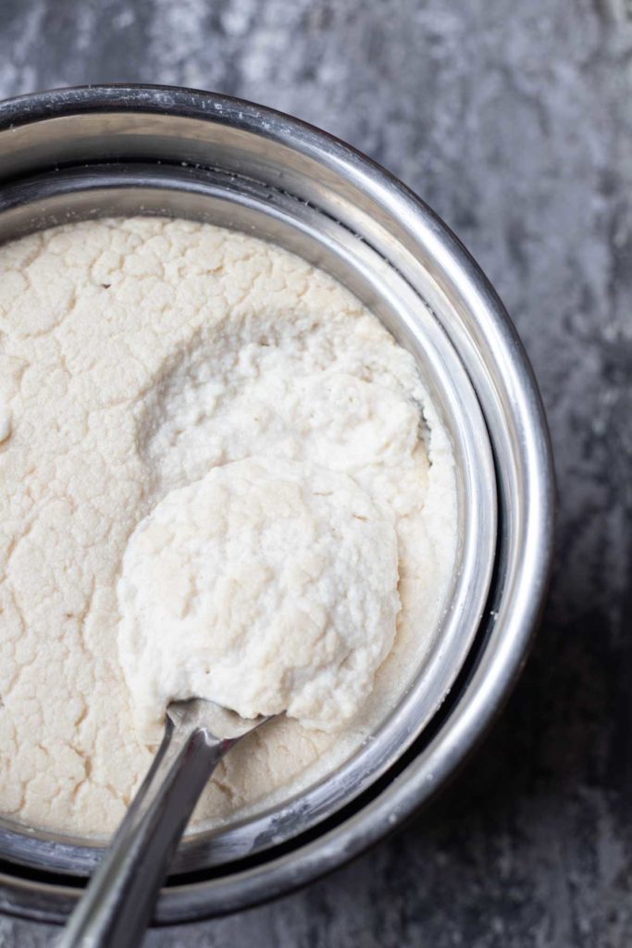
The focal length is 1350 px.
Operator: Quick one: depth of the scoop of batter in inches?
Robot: 10 in
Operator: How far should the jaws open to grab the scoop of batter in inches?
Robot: 2 in
